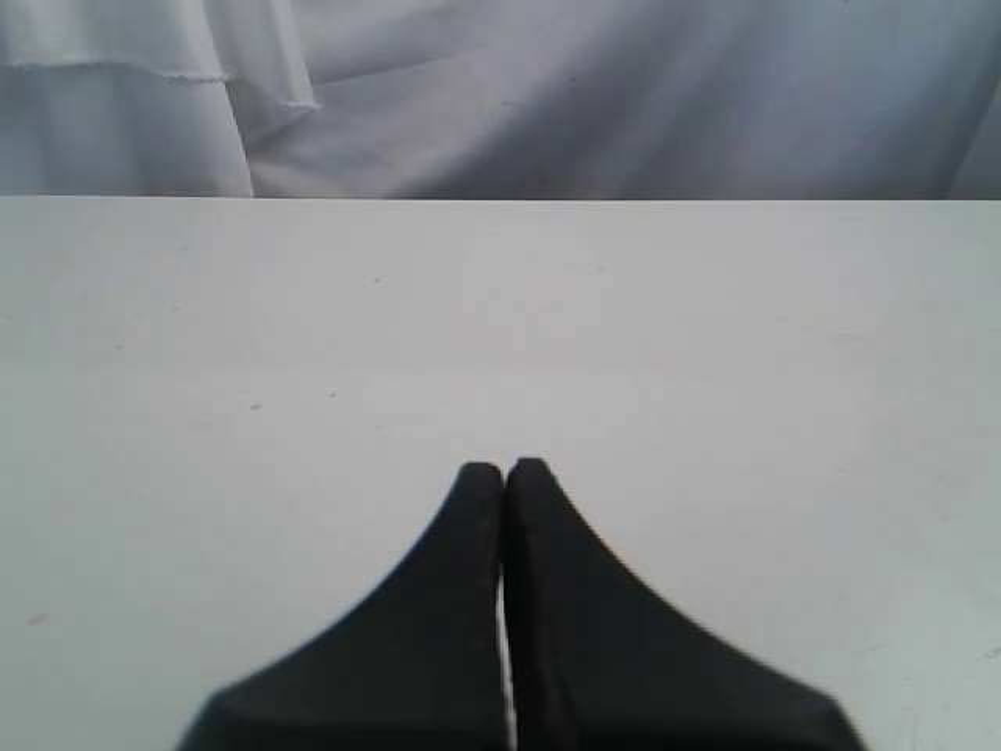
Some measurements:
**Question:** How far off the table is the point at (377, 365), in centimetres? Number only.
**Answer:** 0.0

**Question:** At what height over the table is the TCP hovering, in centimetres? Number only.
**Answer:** 17.3

